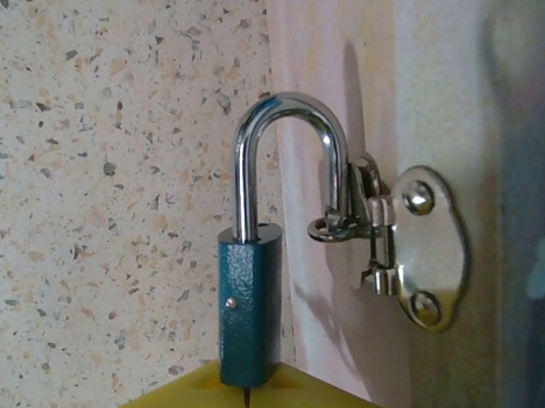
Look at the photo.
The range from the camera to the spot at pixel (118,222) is 12.4 centimeters.
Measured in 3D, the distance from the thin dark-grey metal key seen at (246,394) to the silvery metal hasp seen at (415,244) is 3.7 centimeters.
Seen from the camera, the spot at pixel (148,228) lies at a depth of 12.7 centimeters.
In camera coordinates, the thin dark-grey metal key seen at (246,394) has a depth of 7.5 centimeters.
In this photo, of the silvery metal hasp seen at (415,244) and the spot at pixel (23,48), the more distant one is the spot at pixel (23,48).
